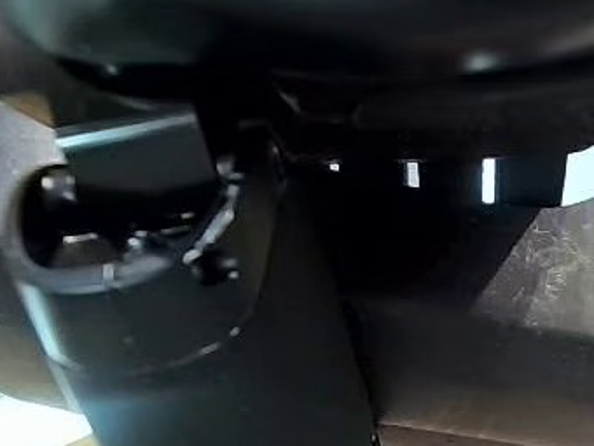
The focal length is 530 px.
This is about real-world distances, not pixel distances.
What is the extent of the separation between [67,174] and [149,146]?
1.2 cm

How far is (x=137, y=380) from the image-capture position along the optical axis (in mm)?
68

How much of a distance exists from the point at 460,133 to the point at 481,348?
32mm

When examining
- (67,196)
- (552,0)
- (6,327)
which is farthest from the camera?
(6,327)

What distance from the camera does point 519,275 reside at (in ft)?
0.270

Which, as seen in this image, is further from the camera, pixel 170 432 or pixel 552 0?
pixel 170 432

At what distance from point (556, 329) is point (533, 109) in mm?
35

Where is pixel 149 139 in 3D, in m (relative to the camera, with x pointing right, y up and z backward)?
(-0.015, 0.009, -0.062)

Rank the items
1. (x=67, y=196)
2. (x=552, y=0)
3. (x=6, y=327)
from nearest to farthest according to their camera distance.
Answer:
(x=552, y=0), (x=67, y=196), (x=6, y=327)

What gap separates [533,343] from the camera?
0.074 m

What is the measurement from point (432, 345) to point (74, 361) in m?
0.047

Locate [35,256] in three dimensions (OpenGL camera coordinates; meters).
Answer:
(-0.029, -0.004, -0.067)

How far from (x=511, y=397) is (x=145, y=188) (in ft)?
0.197

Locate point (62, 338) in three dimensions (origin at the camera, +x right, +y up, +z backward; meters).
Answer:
(-0.026, -0.014, -0.065)

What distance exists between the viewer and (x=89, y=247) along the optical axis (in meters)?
0.066

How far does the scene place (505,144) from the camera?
0.072 metres

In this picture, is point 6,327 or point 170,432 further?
point 6,327

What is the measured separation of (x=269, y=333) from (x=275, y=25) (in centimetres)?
3.4

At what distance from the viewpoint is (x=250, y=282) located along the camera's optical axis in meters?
0.061

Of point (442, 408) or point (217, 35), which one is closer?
point (217, 35)

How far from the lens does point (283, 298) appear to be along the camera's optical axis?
6.5 cm

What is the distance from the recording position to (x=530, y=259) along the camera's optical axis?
0.086 m

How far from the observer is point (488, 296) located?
0.257ft
